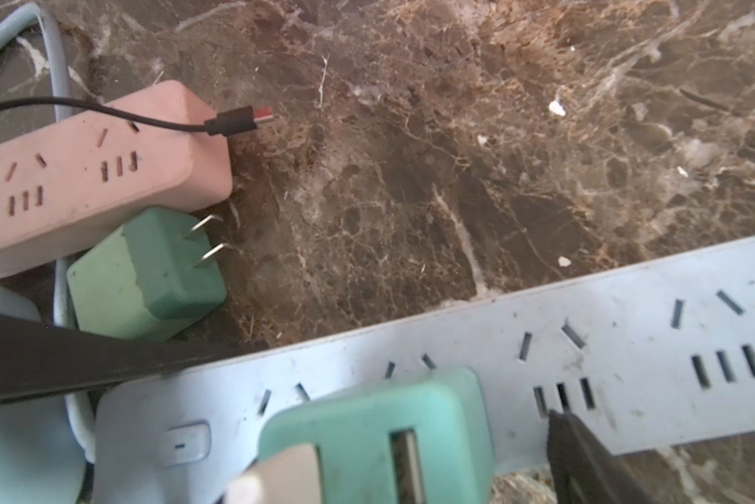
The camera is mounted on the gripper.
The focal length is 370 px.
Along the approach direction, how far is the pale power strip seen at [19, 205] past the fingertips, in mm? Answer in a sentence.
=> The remaining forward travel before the fingers are even with the pale power strip seen at [19, 205] is 71mm.
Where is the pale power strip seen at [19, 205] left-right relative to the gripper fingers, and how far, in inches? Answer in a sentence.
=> The arm's lateral step to align the jaws with the pale power strip seen at [19, 205] is 6.5in left.
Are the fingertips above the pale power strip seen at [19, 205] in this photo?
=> No.
